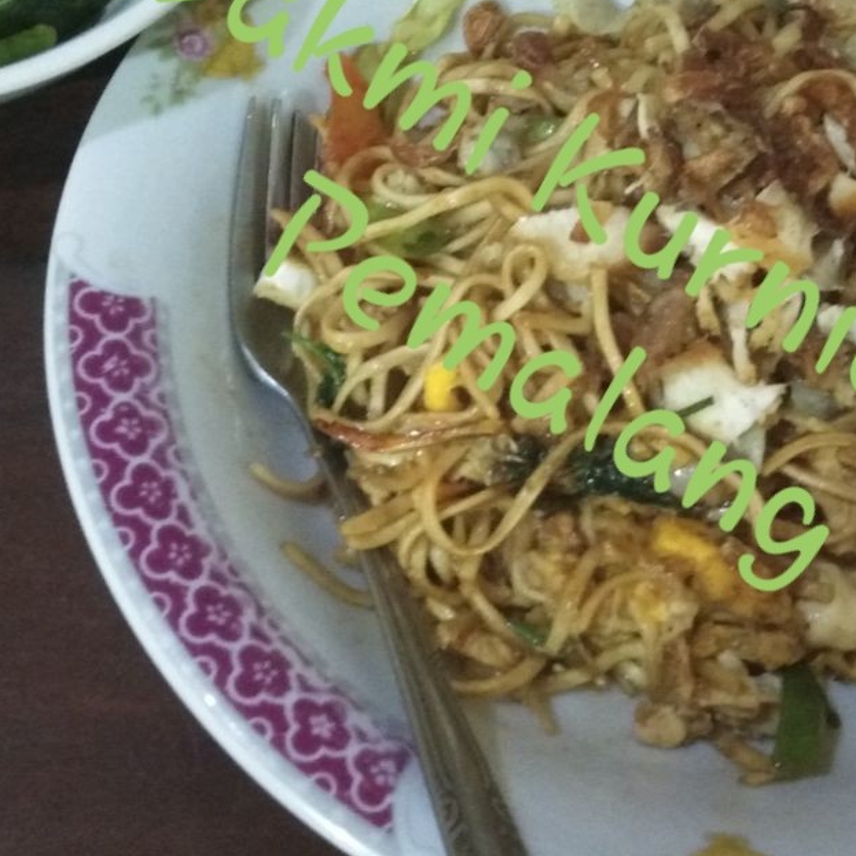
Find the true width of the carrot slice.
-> 1.2 cm
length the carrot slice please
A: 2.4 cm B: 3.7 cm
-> A
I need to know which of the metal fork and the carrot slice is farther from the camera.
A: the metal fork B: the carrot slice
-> B
